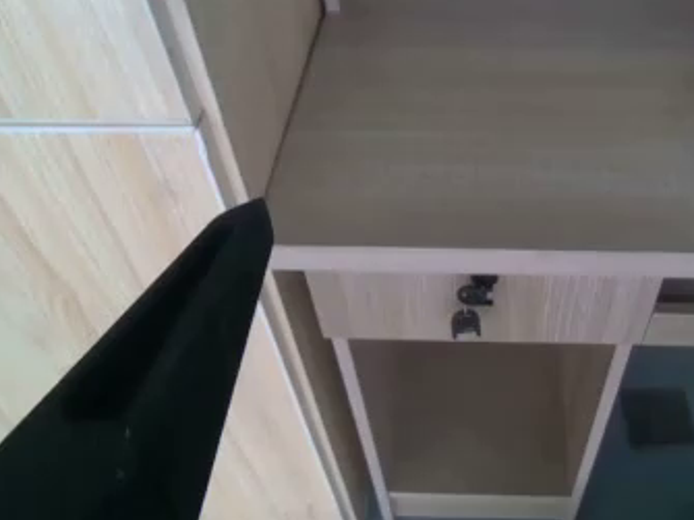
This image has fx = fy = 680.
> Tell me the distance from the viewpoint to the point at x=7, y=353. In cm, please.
Depth: 67.7 centimeters.
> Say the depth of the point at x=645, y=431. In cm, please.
Depth: 105.0 centimeters.
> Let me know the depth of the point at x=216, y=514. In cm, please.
I'd estimate 95.5 centimeters.
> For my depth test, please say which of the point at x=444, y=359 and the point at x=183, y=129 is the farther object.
The point at x=444, y=359 is more distant.
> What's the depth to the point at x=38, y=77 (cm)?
About 42.4 centimeters from the camera.
